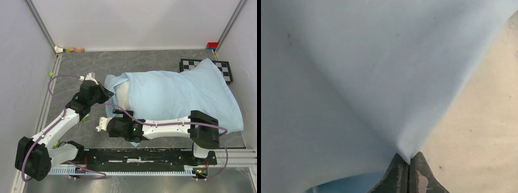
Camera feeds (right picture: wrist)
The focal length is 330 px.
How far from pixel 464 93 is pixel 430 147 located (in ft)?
0.12

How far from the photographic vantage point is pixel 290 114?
193mm

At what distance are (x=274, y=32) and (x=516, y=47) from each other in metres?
0.14

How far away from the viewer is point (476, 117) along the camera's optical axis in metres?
0.19

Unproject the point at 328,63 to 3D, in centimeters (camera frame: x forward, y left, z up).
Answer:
(16.9, 3.0, 1.6)

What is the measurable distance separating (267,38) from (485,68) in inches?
5.12

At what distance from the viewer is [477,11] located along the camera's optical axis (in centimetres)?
18.7

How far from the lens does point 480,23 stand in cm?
18.6

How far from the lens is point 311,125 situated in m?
0.18

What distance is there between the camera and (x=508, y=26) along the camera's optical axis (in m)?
0.20

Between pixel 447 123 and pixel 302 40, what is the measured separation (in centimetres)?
8.9

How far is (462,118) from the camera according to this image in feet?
0.61

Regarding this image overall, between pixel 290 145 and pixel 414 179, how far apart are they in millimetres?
109

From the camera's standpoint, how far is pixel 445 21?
0.18 metres

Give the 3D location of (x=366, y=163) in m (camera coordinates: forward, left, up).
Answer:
(0.164, 0.011, -0.033)

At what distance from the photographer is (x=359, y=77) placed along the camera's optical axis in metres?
0.17

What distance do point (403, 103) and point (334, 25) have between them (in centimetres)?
5.3

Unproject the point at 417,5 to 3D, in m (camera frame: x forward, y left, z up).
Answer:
(0.180, -0.016, 0.048)
